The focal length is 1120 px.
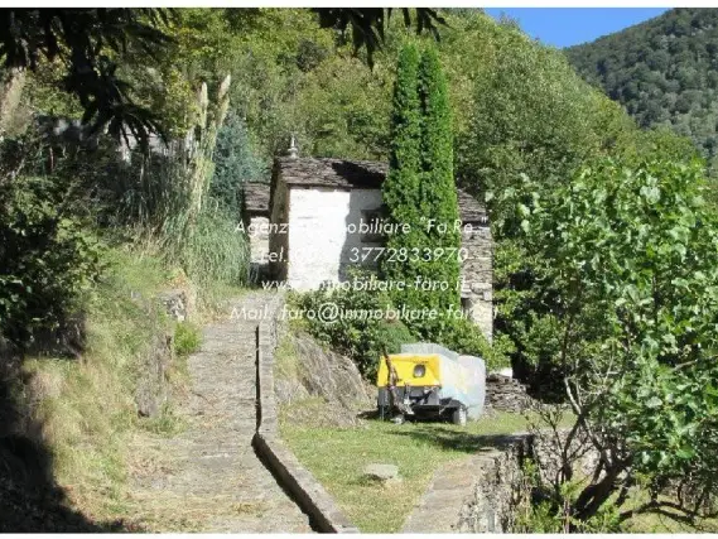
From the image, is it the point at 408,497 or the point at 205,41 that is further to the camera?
the point at 205,41

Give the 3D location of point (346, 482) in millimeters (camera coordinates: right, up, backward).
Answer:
(-133, -2256, -11876)

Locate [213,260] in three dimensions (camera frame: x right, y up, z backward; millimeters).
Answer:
(-2646, 161, -20479)

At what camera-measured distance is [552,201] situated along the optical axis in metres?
12.8

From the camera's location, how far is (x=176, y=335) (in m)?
17.4

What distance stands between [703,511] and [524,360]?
1310 cm

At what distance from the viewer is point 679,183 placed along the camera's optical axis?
39.4ft

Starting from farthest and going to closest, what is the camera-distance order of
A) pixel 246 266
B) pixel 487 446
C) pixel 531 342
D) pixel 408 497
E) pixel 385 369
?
pixel 531 342 > pixel 246 266 > pixel 385 369 > pixel 487 446 > pixel 408 497

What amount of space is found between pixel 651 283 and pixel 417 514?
380 centimetres

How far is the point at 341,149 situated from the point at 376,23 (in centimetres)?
3644

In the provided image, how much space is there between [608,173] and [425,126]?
14080mm

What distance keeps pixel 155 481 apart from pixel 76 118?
14.8 m

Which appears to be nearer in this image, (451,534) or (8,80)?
(451,534)

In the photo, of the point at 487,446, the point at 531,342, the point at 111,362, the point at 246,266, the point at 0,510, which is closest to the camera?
the point at 0,510

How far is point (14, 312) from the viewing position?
11.3 metres

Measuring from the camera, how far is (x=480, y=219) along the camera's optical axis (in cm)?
2791

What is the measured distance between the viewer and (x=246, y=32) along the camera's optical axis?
22.8 metres

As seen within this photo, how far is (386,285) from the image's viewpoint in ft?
85.8

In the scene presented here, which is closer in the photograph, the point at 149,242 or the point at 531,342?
the point at 149,242

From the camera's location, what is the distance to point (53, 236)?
12.0m

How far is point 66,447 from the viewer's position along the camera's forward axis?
1095 centimetres

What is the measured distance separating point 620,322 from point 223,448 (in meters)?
4.86

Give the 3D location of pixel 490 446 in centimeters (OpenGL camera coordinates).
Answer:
(186, -251, -1592)
